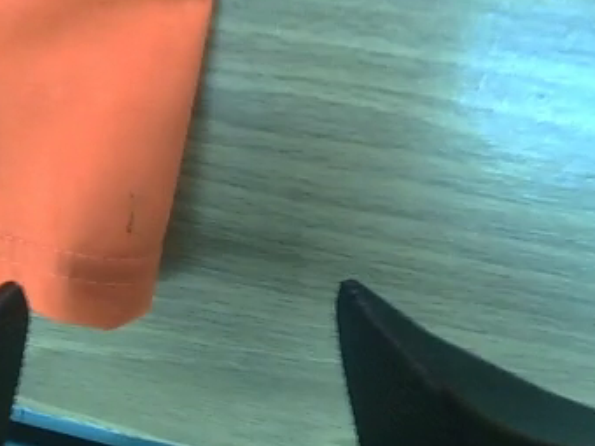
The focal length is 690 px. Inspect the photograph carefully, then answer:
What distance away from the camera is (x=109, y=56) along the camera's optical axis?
147 millimetres

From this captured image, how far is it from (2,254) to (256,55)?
7.9 centimetres

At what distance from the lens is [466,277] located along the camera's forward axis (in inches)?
6.85

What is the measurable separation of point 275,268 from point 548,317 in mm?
68

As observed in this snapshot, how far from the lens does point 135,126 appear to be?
0.497 ft

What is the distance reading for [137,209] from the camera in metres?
0.16

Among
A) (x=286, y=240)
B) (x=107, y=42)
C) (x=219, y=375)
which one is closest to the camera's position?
(x=107, y=42)

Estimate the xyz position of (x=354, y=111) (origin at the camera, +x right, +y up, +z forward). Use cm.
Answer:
(1.2, 2.5, 15.6)

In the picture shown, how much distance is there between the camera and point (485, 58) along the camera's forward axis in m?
0.15

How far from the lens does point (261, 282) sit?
0.18m

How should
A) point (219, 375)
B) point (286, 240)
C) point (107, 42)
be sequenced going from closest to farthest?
point (107, 42)
point (286, 240)
point (219, 375)

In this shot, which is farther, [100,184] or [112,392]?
[112,392]

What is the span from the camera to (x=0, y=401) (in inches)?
4.96

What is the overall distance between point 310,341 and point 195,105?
7.1 cm

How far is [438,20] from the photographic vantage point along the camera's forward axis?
0.477 feet

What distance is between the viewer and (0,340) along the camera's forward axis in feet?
0.41

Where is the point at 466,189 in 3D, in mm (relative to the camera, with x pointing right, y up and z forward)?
(38, 8, 163)

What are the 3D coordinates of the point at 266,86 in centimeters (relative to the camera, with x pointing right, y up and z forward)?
(-0.7, 3.1, 15.4)

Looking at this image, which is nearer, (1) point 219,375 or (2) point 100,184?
(2) point 100,184

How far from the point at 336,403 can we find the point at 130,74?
0.352 feet

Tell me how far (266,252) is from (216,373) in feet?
0.14

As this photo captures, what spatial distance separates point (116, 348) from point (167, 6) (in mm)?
100
